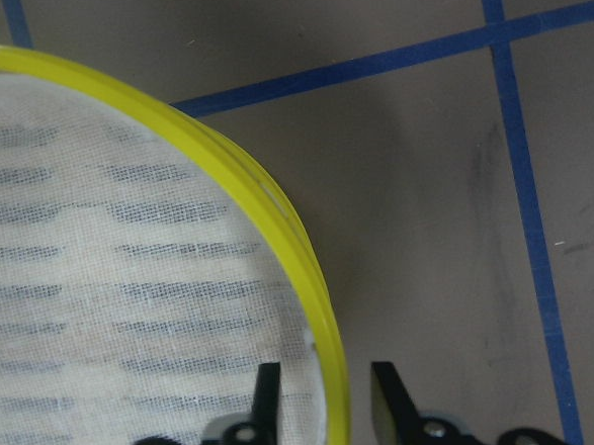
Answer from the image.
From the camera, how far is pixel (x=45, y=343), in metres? Roughly 0.173 m from the viewpoint.
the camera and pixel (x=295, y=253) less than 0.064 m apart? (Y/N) N
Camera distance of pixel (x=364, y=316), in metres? It's about 0.255 m away.
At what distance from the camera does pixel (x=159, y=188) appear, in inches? Depth: 6.4 in.
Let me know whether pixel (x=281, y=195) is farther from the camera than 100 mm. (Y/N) Y
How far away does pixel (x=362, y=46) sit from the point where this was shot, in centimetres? Maybe 24.2 cm.
